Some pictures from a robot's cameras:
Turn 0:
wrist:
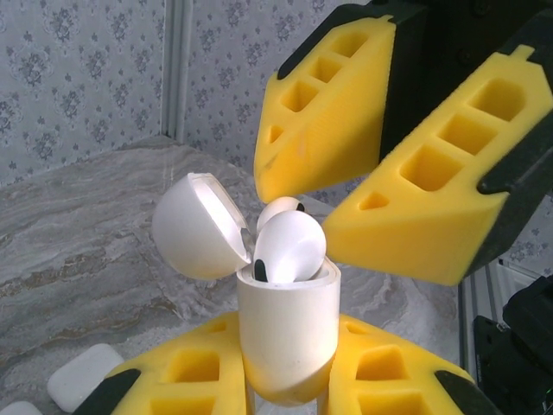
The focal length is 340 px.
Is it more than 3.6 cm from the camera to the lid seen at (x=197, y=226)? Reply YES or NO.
YES
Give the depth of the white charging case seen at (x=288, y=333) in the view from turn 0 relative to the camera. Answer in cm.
6.1
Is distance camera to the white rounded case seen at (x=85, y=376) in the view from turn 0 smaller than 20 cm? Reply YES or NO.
NO
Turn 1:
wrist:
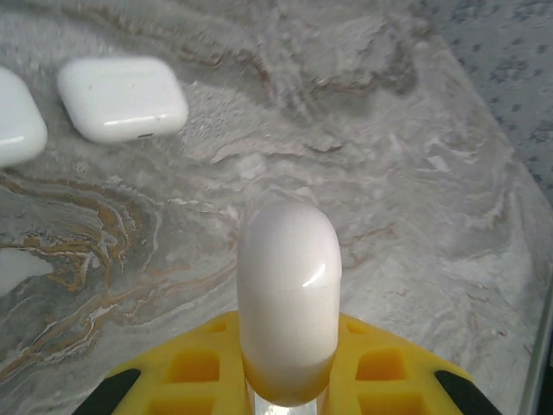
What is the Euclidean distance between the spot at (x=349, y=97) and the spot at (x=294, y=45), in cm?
6.7
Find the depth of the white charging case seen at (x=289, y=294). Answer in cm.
6.0
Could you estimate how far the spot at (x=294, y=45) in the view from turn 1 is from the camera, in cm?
29.3
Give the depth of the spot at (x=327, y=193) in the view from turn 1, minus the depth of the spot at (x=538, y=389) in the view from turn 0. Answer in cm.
-12.8
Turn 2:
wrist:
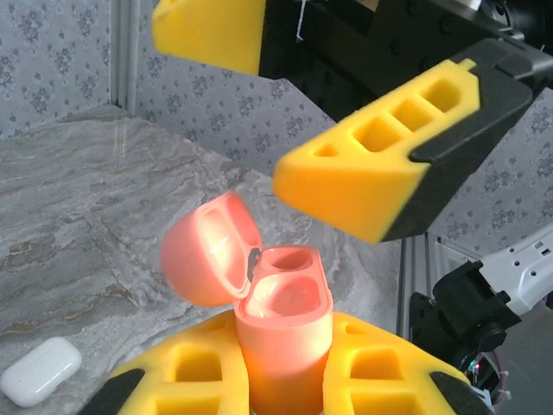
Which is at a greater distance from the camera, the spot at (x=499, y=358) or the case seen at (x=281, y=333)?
spot at (x=499, y=358)
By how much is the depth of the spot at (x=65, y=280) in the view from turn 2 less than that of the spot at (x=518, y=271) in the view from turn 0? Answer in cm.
24.0
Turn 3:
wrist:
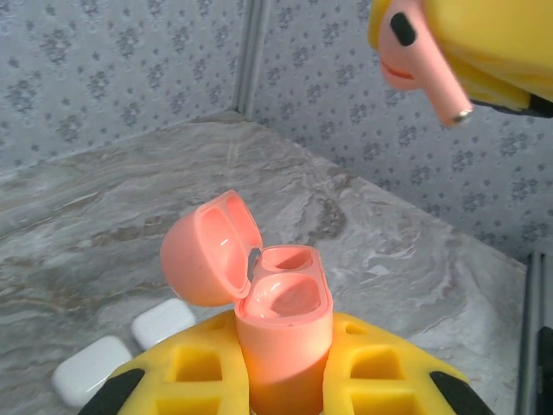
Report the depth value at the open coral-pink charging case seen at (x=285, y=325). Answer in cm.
6.4
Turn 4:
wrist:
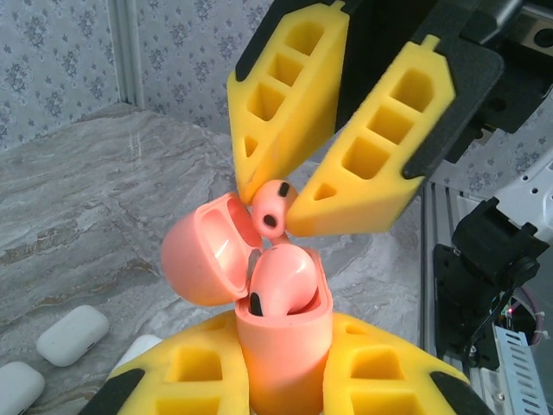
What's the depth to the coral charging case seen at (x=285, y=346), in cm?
6.5
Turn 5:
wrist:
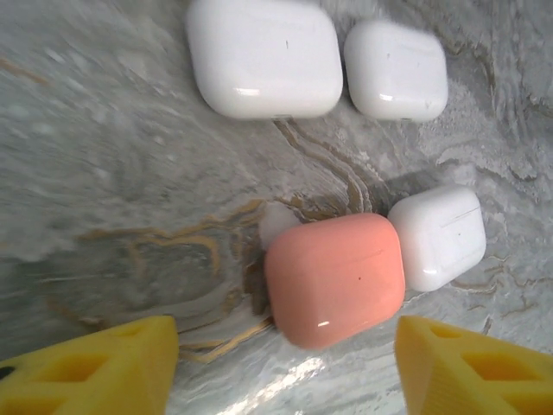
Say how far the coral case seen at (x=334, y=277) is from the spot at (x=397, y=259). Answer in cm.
3.4
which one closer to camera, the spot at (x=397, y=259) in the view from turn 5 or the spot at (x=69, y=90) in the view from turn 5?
spot at (x=69, y=90) in the view from turn 5
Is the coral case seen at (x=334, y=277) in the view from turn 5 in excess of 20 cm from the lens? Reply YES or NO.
NO
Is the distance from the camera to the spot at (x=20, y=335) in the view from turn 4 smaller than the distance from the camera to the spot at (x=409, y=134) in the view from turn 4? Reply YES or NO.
NO
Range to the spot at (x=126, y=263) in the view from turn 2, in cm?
45.0
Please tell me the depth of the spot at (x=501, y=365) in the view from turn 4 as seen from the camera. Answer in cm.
40.1
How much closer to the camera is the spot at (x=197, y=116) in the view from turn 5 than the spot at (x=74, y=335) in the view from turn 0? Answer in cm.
23.1
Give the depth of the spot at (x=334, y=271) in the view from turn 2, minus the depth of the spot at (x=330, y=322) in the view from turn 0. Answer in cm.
49.3
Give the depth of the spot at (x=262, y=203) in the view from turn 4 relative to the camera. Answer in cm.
10.1
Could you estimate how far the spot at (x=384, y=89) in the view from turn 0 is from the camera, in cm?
11.4
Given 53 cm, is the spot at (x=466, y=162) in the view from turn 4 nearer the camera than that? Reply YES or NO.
NO
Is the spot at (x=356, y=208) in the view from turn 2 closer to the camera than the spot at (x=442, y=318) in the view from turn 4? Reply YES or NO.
YES
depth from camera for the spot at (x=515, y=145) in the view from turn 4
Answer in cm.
63.1
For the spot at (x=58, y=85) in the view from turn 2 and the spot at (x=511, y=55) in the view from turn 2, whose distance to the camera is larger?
spot at (x=58, y=85) in the view from turn 2
